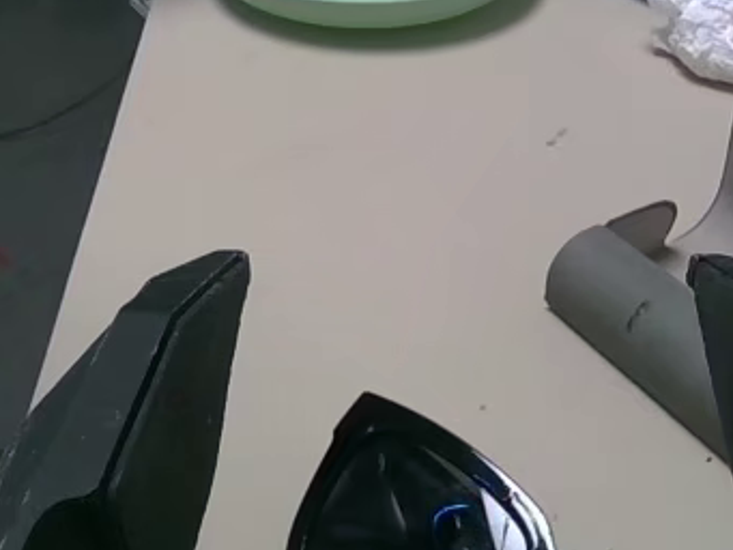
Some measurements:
Q1. Find the depth of the point at <218, 385>. Give it in millimeters.
A1. Roughly 109 mm.

Q2. Looking at this photo, would you say the point at <246, 505> is nearer to the camera than the point at <18, 46>?
A2. Yes.

Q3. The point at <719, 172> vs the point at <385, 538>: is the first one nearer the camera?
A3. No.

Q4. How far does the camera sit from the point at <641, 80>? Give it in millimeters.
A4. Roughly 383 mm.

